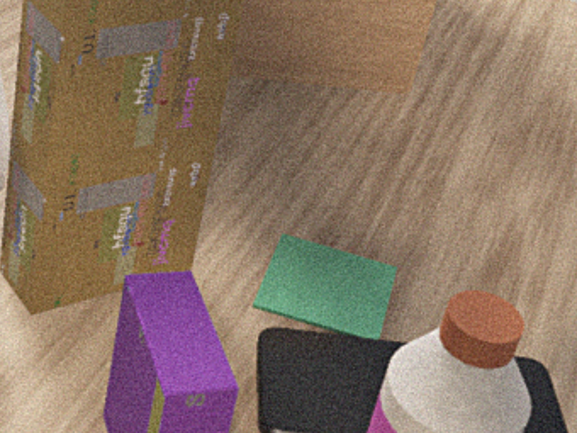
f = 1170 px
So how far away from us is the tile near (x=326, y=287) in this picture? A rough figure will do. Write numbers in words.
sixty-three centimetres
I wonder if point (x=55, y=208) is further away from the camera than the box near (x=168, y=404).
yes
Checking: how far is point (x=68, y=95) from my camera right now? A rough figure will do. Write numbers in words.
fifty-one centimetres
In three-dimensional space, how far apart are the tile near (x=326, y=287) and the box near (x=168, y=404)? A rough figure will do. Write numbers in words.
twenty-one centimetres
I'd like the distance from the camera to point (x=0, y=141). A rough figure will do. Write numbers in words.
forty-seven centimetres
Find the depth of point (x=73, y=118). A rough figure will do. Write numbers in words.
fifty-two centimetres
